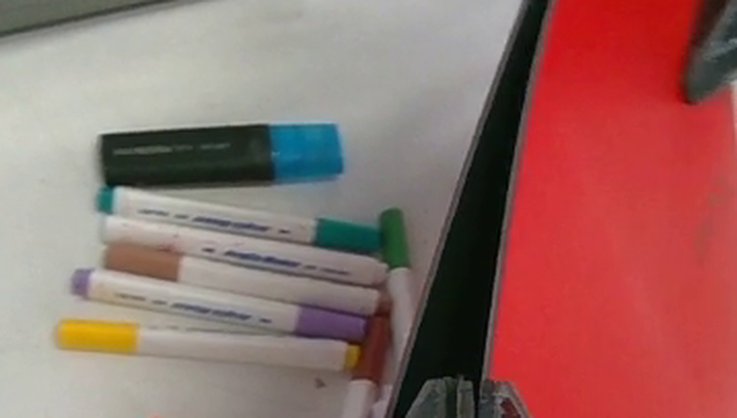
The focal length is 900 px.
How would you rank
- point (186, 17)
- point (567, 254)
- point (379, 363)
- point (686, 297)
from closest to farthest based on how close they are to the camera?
point (567, 254) → point (686, 297) → point (379, 363) → point (186, 17)

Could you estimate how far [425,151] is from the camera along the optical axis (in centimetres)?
45.1

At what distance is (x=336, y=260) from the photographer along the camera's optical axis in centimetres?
40.9

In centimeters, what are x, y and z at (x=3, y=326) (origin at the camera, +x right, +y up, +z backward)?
(-14.4, -4.8, -37.4)

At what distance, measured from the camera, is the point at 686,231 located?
287 millimetres

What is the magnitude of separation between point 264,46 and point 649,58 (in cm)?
24.7

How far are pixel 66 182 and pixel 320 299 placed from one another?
0.118 meters

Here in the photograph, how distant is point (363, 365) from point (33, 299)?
5.39 inches

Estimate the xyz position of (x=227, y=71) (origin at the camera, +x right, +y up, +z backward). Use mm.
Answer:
(-65, 64, -445)

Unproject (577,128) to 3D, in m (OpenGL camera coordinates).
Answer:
(0.047, 0.018, -0.197)

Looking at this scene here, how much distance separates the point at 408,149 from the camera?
449 millimetres

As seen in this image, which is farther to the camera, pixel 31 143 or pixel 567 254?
pixel 31 143

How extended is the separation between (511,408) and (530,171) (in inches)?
2.46

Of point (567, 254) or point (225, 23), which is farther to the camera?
point (225, 23)

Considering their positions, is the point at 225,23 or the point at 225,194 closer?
the point at 225,194

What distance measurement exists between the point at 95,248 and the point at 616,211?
247 mm

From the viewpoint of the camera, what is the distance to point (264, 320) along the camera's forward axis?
15.51 inches

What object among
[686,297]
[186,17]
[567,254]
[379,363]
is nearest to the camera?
[567,254]

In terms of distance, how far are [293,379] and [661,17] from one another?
221 mm

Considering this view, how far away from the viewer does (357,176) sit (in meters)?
0.437

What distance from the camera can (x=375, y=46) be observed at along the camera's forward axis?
47.0 cm

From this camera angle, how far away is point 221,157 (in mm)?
410

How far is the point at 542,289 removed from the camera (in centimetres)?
17.6
